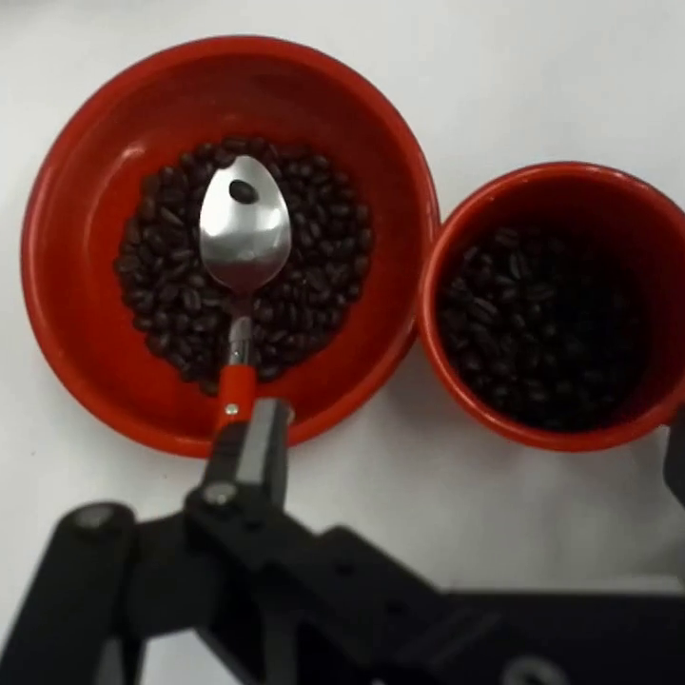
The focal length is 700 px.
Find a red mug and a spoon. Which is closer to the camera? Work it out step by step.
Red mug: at (581, 196), depth: about 23.0 cm
Spoon: at (243, 215), depth: about 30.2 cm
Compare the depths: 23.0 < 30.2
Closer: red mug
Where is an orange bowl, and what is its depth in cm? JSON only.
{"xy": [251, 87], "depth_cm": 28.7}
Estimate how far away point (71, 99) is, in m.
0.34
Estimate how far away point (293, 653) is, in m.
0.10
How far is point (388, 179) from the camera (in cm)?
27.5
